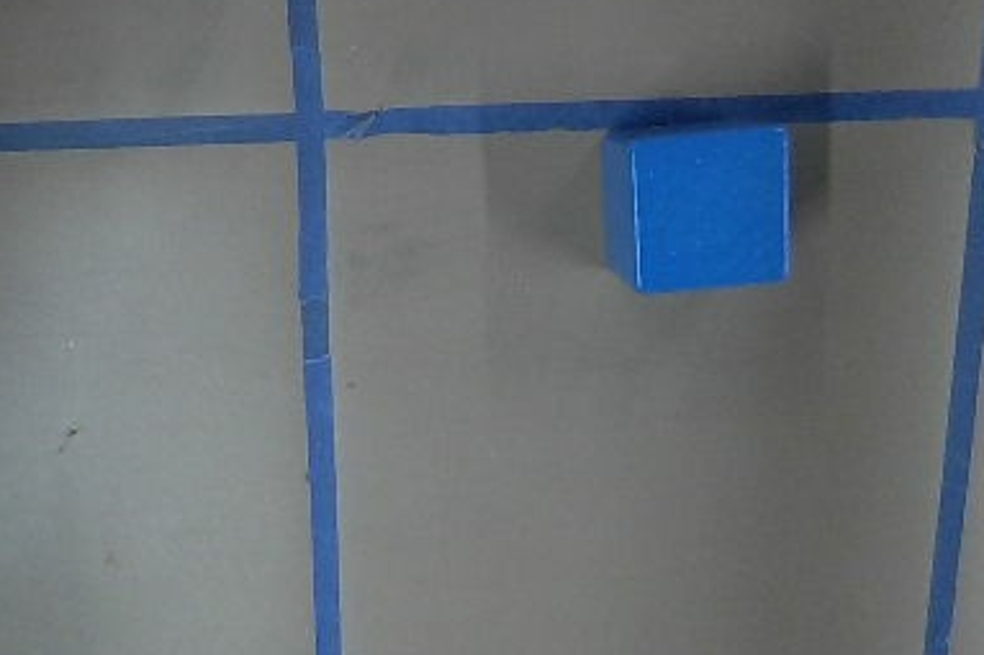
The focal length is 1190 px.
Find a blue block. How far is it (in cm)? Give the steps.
Position in the image: (697, 201)
Opposite edges: (694, 129), (701, 288)
Apparent size = sqrt((701 - 694)^2 + (288 - 129)^2) = 159 px
True size ≈ 5.0 cm
Distance = focal length * true size / apparent size = 1190 * 5.0 / 159 = 37.4 cm
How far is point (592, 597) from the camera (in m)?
0.464
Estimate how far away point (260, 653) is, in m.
0.472
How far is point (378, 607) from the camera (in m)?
0.467
